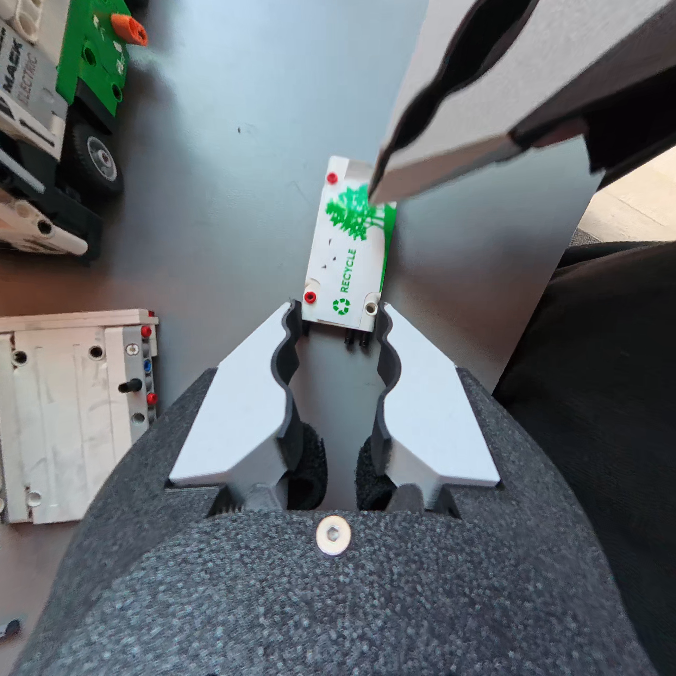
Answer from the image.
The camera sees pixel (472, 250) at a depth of 162 millimeters.
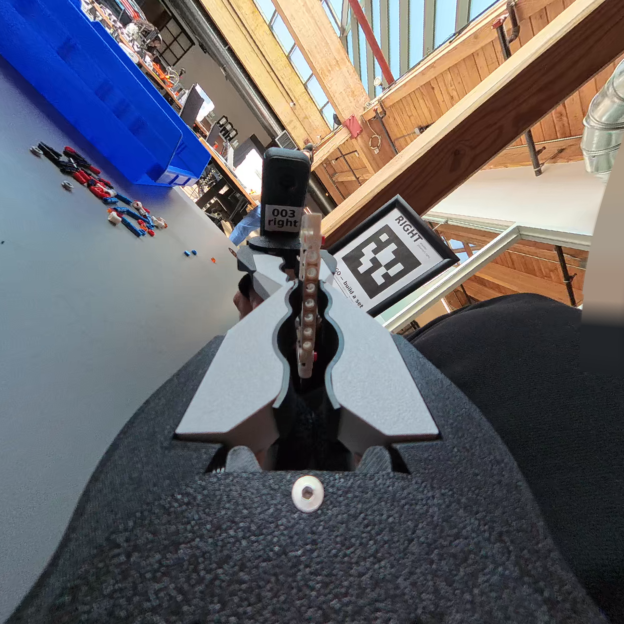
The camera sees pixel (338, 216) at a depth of 838 millimeters.
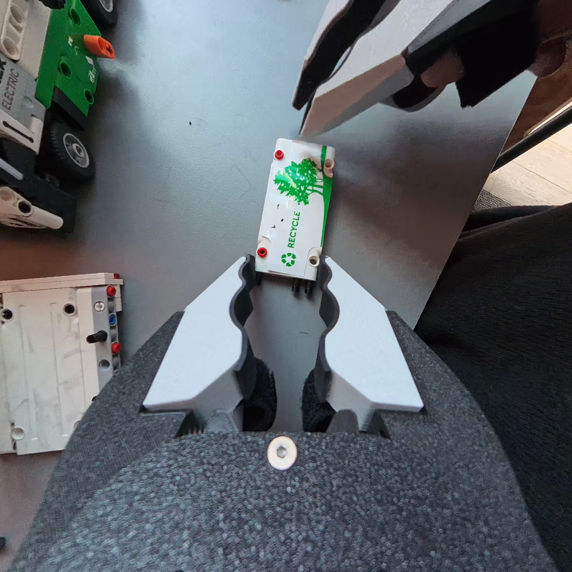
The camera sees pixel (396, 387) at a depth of 67 millimeters.
